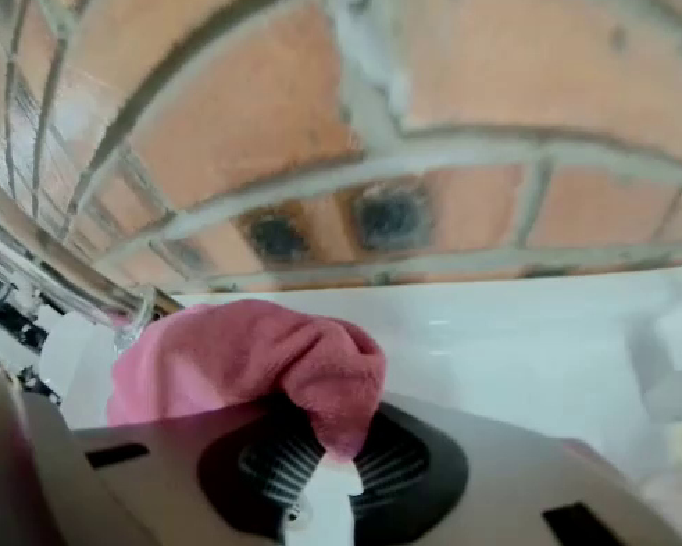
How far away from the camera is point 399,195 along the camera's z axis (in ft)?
0.274

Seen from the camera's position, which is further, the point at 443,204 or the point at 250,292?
the point at 250,292

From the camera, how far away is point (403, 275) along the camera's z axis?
0.408 feet

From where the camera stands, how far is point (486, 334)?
0.106m

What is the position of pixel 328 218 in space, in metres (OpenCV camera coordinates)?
(-0.006, -0.026, 0.098)

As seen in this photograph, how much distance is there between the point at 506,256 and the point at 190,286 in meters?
0.245

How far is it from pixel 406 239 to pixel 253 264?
97 millimetres

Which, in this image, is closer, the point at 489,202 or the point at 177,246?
the point at 489,202

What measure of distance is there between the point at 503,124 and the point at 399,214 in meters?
0.054

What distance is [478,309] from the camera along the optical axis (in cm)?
11.0

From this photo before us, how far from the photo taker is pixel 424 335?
0.117m

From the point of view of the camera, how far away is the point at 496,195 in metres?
0.075

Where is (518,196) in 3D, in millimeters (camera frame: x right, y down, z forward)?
(77, -34, 72)

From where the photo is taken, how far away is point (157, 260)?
0.472ft

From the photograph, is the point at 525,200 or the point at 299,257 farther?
the point at 299,257

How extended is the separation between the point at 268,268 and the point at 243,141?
82 millimetres

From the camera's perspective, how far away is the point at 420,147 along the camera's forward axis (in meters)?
0.066
